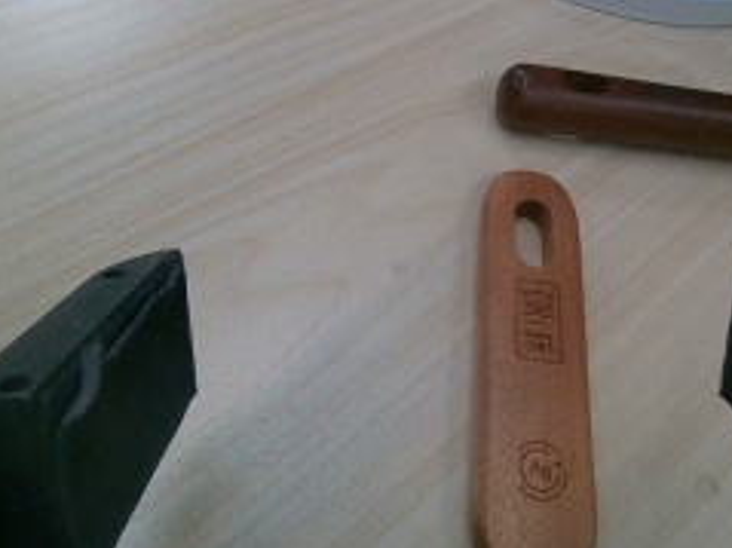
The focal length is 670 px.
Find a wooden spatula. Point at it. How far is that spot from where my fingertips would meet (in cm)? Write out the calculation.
Where the fingertips would meet: pixel (449, 286), depth ≈ 11.4 cm
Wooden spatula: pixel (534, 393), depth ≈ 14.4 cm
Forward = object depth - fingertip depth = 14.4 - 11.4 = 3.0 cm
Right of the fingertips ≈ 2.1 cm
Down from the fingertips ≈ 2.5 cm
Distance = √(forward² + right² + down²) = √(3.0² + 2.1² + 2.5²) = 4.4 cm
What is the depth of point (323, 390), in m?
0.14
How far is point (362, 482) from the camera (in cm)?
13.6
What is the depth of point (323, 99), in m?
0.19
